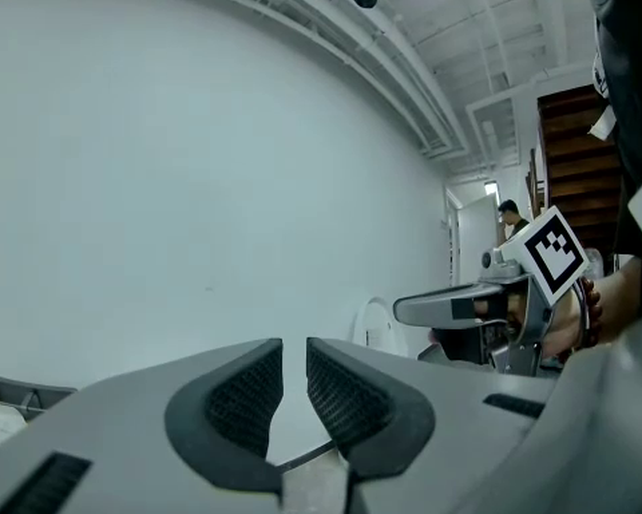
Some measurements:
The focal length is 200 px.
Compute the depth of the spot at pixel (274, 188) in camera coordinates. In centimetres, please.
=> ~83 cm
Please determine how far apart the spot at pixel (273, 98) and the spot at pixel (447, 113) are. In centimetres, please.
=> ~156 cm
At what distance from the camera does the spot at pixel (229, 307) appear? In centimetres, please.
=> ~68 cm
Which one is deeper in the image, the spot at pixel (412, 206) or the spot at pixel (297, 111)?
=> The spot at pixel (412, 206)
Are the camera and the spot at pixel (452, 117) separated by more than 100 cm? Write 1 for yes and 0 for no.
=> 1
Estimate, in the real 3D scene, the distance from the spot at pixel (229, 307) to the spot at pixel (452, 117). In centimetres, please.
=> ~227 cm
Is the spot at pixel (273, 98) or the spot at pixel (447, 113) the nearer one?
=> The spot at pixel (273, 98)
